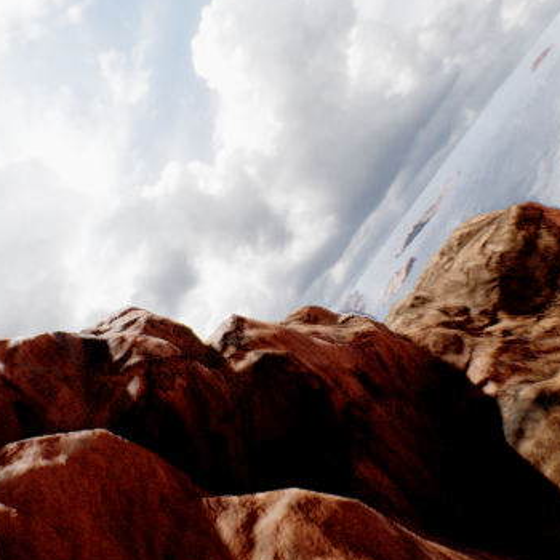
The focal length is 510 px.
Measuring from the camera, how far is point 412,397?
14.2m

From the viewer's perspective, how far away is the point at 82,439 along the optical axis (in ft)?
20.9

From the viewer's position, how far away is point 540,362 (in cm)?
1351

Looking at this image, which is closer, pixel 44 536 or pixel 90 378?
pixel 44 536

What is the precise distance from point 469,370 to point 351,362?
3148 millimetres

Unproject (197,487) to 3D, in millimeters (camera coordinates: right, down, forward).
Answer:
(-1227, 3005, 7293)

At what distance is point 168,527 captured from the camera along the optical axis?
6159 mm

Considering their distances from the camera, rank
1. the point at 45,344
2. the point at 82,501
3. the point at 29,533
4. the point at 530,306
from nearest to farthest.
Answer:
the point at 29,533
the point at 82,501
the point at 45,344
the point at 530,306

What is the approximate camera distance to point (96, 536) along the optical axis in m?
5.29

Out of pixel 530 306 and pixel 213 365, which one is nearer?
pixel 213 365

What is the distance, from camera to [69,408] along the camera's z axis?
28.4 ft

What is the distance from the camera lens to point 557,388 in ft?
36.9

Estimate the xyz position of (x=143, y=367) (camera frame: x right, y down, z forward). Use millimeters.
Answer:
(-2769, 1743, 9968)

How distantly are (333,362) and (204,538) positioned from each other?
7639mm

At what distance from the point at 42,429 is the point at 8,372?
111 centimetres

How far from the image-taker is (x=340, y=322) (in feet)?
62.3

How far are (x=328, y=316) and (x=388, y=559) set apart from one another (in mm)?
14315

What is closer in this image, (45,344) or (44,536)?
(44,536)

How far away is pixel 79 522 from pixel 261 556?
2.03 metres

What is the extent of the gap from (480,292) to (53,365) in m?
14.7

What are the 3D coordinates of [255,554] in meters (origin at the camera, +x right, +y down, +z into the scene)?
(-0.31, 3.07, 5.69)

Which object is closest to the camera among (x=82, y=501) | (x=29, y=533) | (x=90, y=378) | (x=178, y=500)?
(x=29, y=533)

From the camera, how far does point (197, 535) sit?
6.12m
